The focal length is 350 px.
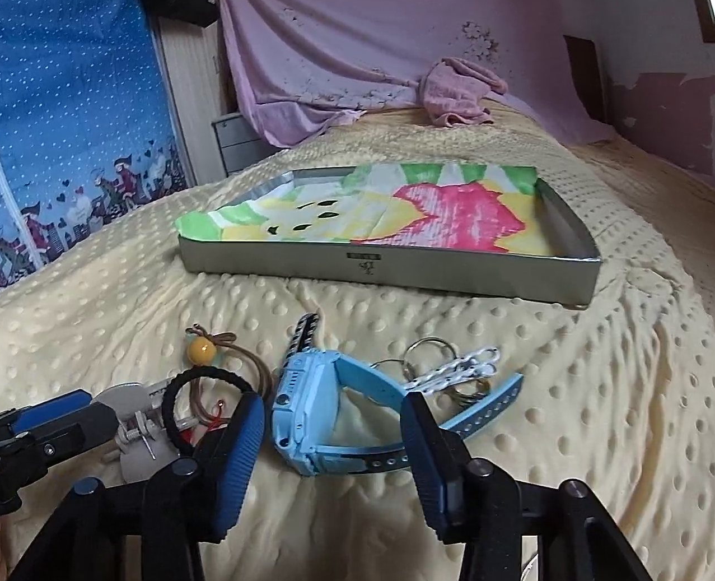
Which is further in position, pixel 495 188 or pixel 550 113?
pixel 550 113

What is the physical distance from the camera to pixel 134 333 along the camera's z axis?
0.703 feet

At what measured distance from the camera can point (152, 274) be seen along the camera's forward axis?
289mm

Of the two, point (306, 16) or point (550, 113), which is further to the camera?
point (306, 16)

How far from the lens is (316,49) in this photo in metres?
1.29

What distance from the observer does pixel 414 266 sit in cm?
22.1

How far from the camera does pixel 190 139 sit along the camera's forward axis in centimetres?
124.9

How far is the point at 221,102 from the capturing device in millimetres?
1397

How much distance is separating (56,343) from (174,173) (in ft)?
3.70

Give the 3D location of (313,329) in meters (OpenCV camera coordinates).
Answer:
(-0.026, 0.024, 0.205)

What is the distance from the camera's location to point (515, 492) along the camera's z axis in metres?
0.06

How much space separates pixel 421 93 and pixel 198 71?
98.2 cm

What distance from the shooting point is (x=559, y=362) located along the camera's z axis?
0.16 meters

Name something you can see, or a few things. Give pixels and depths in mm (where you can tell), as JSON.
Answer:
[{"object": "light blue watch", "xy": [309, 412], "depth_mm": 129}, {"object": "white chain", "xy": [460, 363]}, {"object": "black hair tie", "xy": [209, 383]}, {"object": "shallow grey tin tray", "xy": [382, 270], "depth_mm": 230}, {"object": "crumpled pink towel", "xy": [460, 86], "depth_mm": 1090}, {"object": "blue patterned wardrobe", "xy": [18, 131]}]

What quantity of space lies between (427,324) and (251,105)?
1.47 metres

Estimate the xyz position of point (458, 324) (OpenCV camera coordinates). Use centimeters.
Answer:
(6.0, 1.9, 19.7)

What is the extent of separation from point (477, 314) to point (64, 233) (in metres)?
0.97

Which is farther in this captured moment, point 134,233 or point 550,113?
point 550,113
